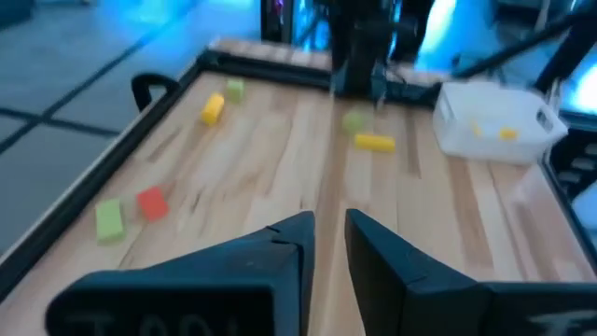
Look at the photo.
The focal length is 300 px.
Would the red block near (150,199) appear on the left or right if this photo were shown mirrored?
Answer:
right
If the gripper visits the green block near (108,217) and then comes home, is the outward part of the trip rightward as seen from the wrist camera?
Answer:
no
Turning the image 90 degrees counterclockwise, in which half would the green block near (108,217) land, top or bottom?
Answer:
bottom
